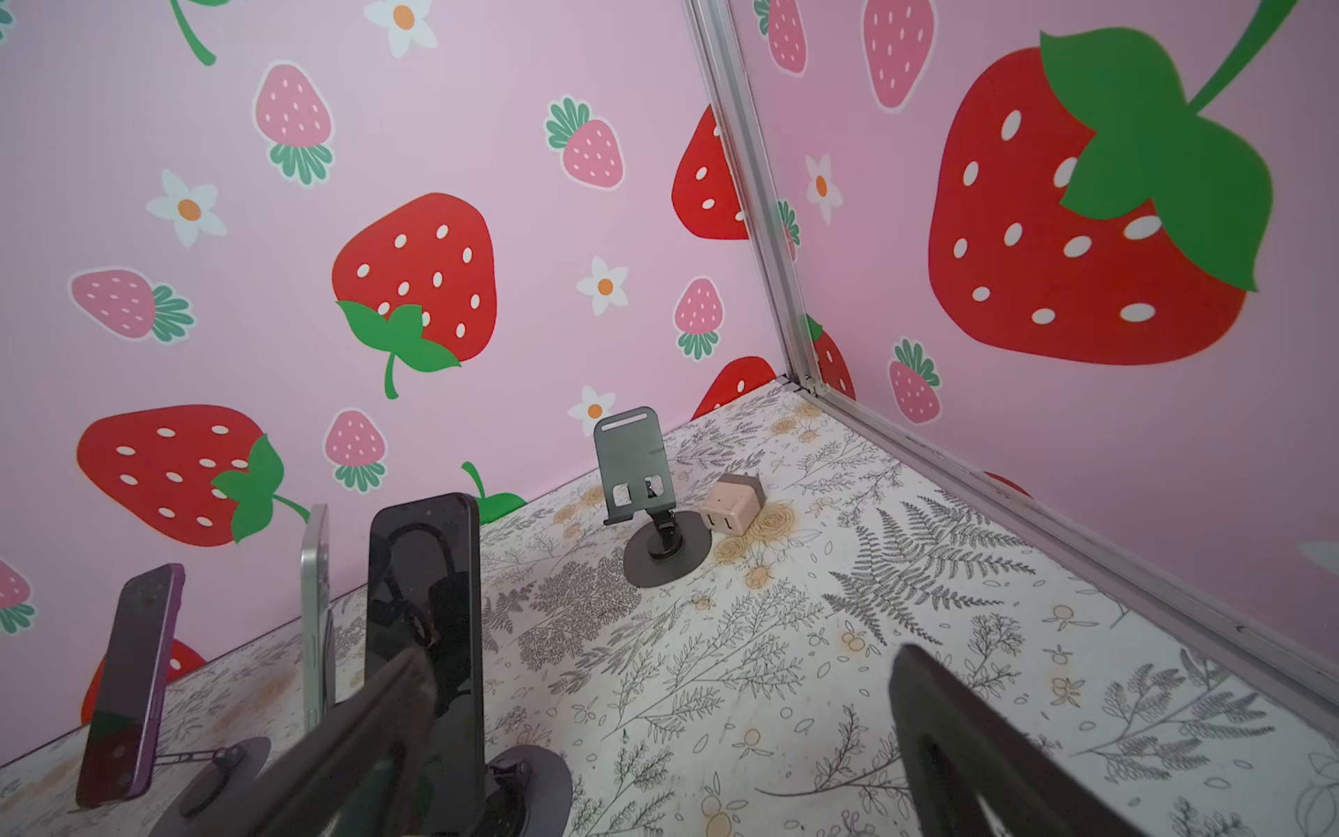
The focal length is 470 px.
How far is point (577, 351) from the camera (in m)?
0.587
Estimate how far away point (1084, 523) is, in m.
0.326
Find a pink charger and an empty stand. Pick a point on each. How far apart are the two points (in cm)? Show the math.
Pink charger: pixel (731, 504), depth: about 38.8 cm
Empty stand: pixel (637, 471), depth: about 38.4 cm
Gap in the image plane: about 8.2 cm
Depth gap = 38.8 - 38.4 = 0.4 cm
Total distance = sqrt(gap in the image plane^2 + depth gap^2) = sqrt(8.2^2 + 0.4^2) = 8.2 cm
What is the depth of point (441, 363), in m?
0.556
